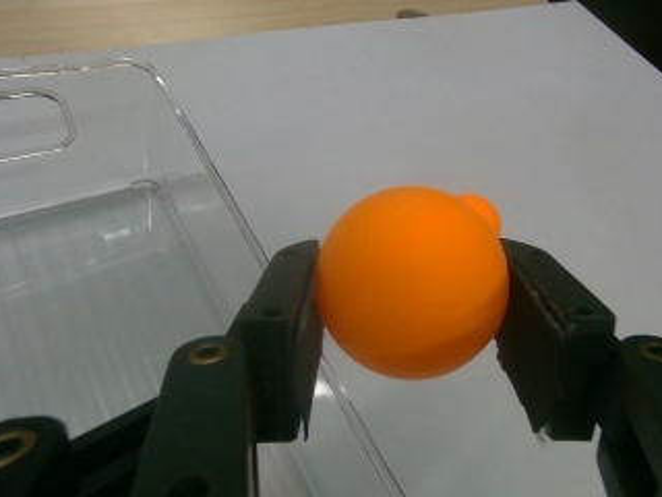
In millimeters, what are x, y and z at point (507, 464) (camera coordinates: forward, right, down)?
(212, 86, 106)

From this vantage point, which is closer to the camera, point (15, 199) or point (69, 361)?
point (69, 361)

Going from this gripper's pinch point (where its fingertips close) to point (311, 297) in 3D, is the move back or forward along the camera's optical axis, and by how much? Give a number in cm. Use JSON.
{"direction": "back", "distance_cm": 2.5}

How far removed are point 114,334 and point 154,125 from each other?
0.13 meters

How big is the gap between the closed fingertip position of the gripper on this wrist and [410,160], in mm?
218

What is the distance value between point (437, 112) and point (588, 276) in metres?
0.17

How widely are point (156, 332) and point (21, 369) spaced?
0.05 m

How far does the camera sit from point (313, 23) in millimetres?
415

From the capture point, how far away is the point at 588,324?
2.36 inches

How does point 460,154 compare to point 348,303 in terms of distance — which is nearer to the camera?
point 348,303

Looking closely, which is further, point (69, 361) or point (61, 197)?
point (61, 197)

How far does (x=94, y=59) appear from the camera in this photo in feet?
0.98

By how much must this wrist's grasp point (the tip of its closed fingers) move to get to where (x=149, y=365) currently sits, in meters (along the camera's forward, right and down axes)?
(0.092, -0.098, 0.044)

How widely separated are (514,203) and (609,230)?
0.265 ft

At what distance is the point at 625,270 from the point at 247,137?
0.28 metres

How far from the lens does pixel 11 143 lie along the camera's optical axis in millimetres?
252

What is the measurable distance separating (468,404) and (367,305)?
179 millimetres

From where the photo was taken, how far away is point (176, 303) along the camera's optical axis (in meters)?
0.22

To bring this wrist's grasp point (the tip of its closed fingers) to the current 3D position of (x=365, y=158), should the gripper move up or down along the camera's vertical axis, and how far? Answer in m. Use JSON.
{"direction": "up", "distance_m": 0.069}

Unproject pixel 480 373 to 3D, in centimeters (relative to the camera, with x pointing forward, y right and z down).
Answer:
(23.6, 8.1, 6.8)

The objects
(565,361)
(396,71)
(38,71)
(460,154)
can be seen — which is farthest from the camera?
(396,71)

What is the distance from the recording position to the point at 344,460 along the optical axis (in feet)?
0.65

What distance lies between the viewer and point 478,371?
23.6 cm

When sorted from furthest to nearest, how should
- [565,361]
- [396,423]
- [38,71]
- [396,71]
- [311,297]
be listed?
[396,71] → [396,423] → [38,71] → [311,297] → [565,361]

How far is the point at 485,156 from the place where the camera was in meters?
0.34

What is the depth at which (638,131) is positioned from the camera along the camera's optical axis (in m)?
0.41

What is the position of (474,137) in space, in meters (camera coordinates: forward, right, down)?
(0.347, 0.114, -0.088)
